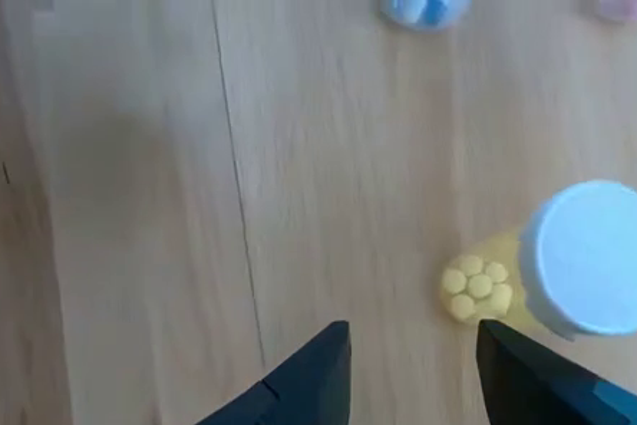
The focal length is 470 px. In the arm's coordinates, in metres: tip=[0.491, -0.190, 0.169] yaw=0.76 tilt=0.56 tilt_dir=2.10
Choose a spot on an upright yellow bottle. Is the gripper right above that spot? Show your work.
Upright yellow bottle: at (598, 262)
Where the gripper would land: (405, 339)
Offset right in the picture ~ 0.021 m
Offset up in the picture ~ 0.012 m
Picture right, in the arm's axes = (cos(yaw), sin(yaw)) = (cos(0.76), sin(0.76)) = (0.725, 0.689)
Picture up, in the arm's axes = (-sin(yaw), cos(yaw)) = (-0.689, 0.725)
Move = offset right * picture right + offset up * picture up = 0.021 * (0.725, 0.689) + 0.012 * (-0.689, 0.725) = (0.007, 0.023) m
Target = tip + move = (0.491, -0.190) + (0.007, 0.023) = (0.498, -0.167) m
Length of the move = sqrt(0.007**2 + 0.023**2) = 0.024 m
Lined up (within 0.02 m)? 0.024 >= 0.02, so no
